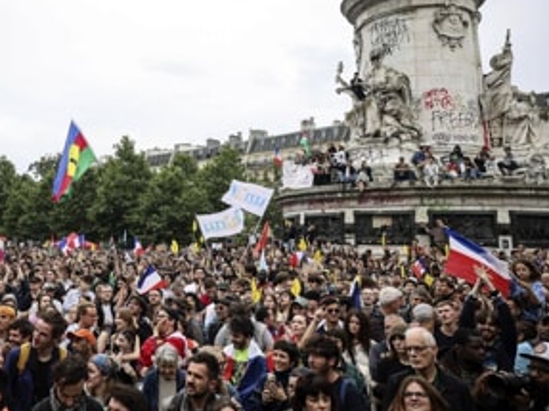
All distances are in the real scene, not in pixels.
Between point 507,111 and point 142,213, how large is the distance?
30.0m

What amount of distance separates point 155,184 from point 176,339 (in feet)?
146

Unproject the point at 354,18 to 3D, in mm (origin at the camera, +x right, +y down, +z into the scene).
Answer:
(4279, -10439, 33142)

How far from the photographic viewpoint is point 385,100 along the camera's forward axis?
1177 inches

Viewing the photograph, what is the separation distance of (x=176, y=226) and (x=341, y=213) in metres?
24.4

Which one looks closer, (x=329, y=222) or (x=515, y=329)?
(x=515, y=329)

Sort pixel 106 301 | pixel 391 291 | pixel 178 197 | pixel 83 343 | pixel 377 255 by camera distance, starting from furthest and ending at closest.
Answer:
pixel 178 197 → pixel 377 255 → pixel 106 301 → pixel 391 291 → pixel 83 343

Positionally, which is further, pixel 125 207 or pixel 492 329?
pixel 125 207

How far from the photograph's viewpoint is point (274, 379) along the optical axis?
5890 mm

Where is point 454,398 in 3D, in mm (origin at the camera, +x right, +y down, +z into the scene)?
(1420, 1578, 5366)

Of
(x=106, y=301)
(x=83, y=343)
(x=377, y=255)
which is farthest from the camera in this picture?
(x=377, y=255)

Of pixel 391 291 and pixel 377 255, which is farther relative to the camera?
pixel 377 255

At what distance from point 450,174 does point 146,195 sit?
29260 millimetres

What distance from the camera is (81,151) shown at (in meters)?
18.1

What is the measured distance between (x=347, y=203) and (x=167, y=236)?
25.0 m

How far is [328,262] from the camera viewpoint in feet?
72.2

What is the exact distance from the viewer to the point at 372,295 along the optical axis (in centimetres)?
1186

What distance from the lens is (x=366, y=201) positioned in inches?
1098

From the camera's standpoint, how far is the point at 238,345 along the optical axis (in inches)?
264

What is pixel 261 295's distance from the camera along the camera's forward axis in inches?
470

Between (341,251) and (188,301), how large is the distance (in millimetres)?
14476

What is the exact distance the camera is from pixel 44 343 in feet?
19.3

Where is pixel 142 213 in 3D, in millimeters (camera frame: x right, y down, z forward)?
(-11652, 713, 50149)
